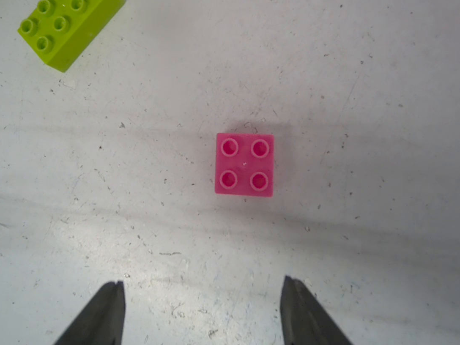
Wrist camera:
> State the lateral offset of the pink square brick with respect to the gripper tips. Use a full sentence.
Laterally, the pink square brick lies away from the gripper tips by 0.023 metres right.
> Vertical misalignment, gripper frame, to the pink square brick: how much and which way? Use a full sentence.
In the eye-in-hand camera, the up/down gap between the gripper's aim and the pink square brick is 0.004 metres up.
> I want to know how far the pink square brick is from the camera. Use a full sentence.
The distance between the camera and the pink square brick comes out to 0.157 metres.
